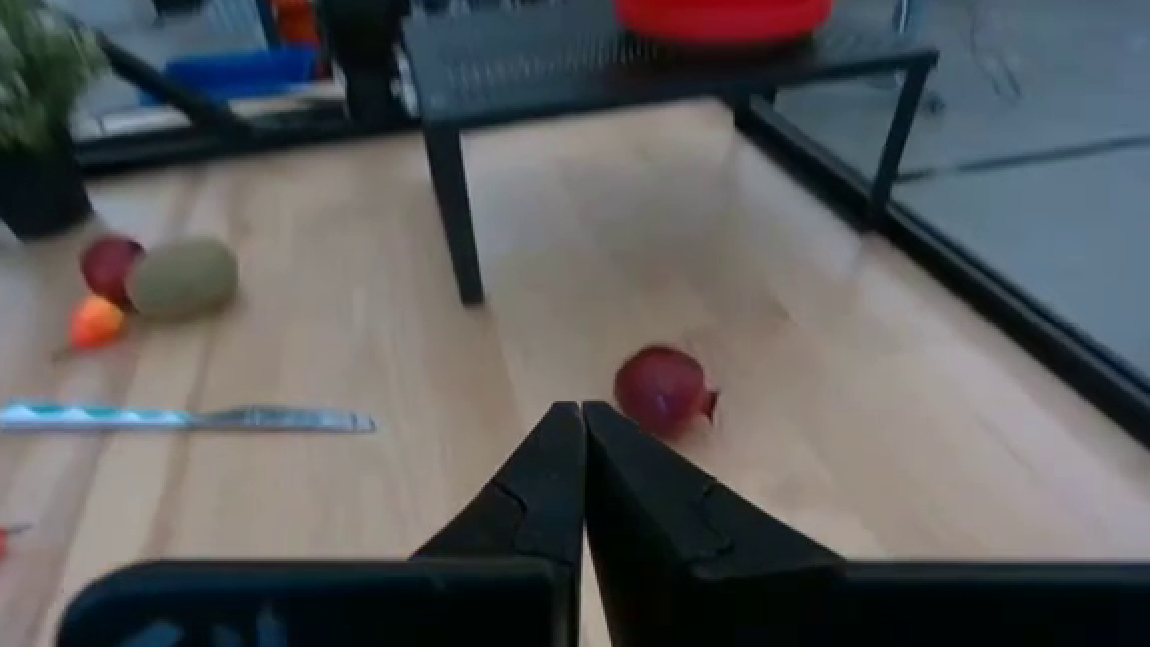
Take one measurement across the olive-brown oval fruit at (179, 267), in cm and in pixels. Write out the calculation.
True size ≈ 5.3 cm
Opposite edges: (174, 241), (189, 316)
Apparent size = √((189 − 174)² + (316 − 241)²) = 76 px
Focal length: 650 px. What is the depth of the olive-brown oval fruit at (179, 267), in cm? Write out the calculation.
Distance from the camera = focal length × true size / apparent size = 650 × 5.3 / 76 = 45.3 cm
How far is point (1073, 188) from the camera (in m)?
2.16
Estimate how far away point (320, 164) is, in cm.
64.4
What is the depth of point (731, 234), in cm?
49.7
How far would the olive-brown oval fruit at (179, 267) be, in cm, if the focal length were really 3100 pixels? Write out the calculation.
Distance from the camera = focal length × true size / apparent size = 3100 × 5.3 / 76 = 216.2 cm
